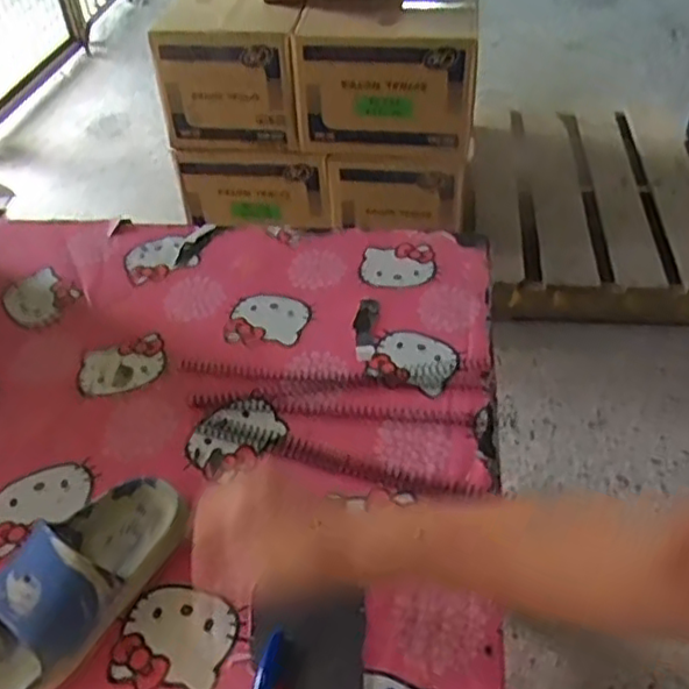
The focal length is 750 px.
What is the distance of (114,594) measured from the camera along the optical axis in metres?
0.499

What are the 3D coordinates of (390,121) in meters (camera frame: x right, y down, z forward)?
(0.110, -0.534, 1.782)

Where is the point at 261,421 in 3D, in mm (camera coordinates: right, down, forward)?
(-70, 65, 637)

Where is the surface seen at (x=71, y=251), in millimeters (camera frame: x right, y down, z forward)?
(-305, -103, 836)

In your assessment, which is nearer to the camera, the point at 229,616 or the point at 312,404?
the point at 229,616

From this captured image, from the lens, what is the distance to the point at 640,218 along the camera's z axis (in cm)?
219.9

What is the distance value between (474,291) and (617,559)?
394mm

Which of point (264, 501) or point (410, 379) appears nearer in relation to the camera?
point (264, 501)

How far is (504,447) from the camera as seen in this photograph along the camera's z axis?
64.37 inches

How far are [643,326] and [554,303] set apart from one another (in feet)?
0.750

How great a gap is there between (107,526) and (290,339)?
241 millimetres

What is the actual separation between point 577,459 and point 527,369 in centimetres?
28.8

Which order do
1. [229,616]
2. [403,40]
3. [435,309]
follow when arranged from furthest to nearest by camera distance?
[403,40]
[435,309]
[229,616]

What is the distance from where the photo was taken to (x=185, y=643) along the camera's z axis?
1.665 feet

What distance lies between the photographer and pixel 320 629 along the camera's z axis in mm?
501

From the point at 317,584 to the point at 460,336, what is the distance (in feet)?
1.110

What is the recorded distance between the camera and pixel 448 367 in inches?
26.46

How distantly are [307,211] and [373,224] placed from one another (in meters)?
0.177

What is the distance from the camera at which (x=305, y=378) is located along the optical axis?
0.667 meters

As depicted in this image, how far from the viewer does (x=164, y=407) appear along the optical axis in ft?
2.139

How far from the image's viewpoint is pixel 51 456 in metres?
0.629

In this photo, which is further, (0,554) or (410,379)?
(410,379)

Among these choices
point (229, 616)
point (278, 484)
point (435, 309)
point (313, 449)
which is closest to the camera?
point (278, 484)
